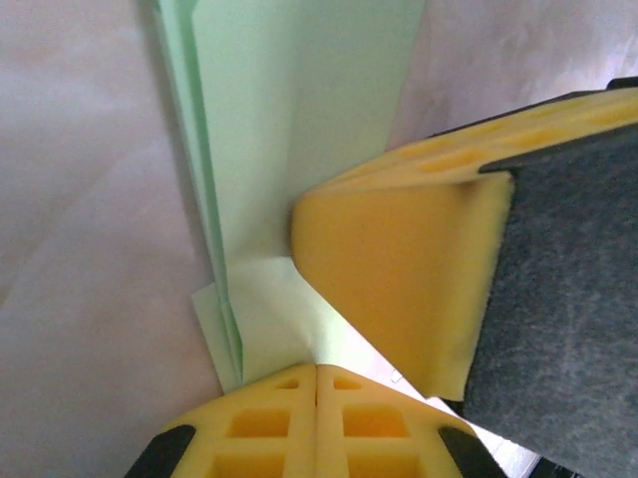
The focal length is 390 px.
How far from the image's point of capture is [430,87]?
9.4cm

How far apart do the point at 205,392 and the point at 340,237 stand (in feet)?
0.134

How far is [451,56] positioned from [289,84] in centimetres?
5.1

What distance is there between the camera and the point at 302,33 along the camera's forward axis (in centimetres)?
6.7

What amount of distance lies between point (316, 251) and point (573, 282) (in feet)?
0.125

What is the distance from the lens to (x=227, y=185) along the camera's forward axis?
6.5 centimetres

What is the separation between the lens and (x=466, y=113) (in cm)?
10.7

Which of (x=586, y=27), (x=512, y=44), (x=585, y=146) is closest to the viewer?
(x=585, y=146)

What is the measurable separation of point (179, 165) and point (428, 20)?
2.60 inches

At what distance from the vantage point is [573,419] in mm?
53

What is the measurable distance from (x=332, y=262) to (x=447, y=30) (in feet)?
0.218

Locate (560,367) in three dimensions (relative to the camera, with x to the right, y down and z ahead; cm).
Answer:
(3.2, 1.6, 5.1)

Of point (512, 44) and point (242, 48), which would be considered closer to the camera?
point (242, 48)

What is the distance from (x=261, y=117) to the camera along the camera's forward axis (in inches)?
2.59

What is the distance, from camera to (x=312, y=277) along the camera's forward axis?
0.071 m

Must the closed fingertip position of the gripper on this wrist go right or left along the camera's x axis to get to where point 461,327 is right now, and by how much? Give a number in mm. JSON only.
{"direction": "right", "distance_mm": 19}

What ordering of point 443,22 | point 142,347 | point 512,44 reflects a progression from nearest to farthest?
point 142,347, point 443,22, point 512,44

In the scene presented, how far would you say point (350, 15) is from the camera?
7.2cm

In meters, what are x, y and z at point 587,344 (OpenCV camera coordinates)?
(0.035, 0.013, 0.049)

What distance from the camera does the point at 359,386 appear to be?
0.259 feet

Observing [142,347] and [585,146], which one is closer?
[585,146]

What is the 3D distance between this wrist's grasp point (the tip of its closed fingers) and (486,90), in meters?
0.093

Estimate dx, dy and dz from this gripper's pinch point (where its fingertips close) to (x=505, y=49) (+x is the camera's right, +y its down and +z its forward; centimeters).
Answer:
(5.5, -9.0, 1.8)

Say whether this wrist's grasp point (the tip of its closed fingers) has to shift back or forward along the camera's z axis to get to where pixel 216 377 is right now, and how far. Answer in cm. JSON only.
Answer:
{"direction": "back", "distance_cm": 1.7}

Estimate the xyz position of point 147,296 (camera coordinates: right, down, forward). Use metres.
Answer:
(-0.027, 0.009, 0.063)

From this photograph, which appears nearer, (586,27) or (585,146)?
(585,146)
